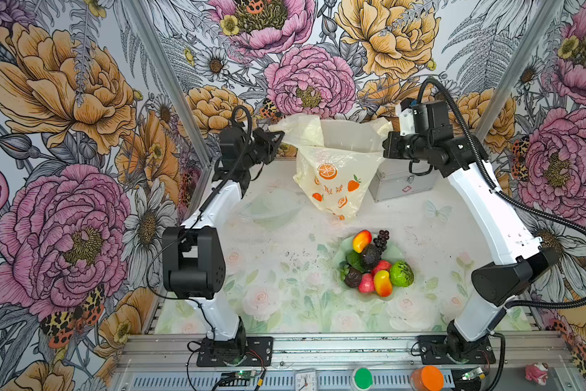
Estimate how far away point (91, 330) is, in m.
0.660
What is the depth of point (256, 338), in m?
0.771
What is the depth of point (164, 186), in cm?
96.0
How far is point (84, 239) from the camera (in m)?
0.638
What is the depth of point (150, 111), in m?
0.886
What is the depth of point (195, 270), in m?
0.489
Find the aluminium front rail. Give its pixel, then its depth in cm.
(548, 348), 76.8 cm
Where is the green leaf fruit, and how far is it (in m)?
(354, 259), 0.864 m
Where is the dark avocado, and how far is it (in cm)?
(371, 255), 83.0 cm
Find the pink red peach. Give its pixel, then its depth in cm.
(366, 285), 81.4 cm
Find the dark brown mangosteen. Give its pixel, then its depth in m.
(353, 278), 0.808 m
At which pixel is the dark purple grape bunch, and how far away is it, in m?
(380, 242), 0.903 m
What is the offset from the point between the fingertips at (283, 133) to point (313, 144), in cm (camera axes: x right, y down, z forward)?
9.7, 3.8, -1.2
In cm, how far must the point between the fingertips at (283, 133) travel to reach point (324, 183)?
20.8
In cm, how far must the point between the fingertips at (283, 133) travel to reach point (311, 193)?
21.5
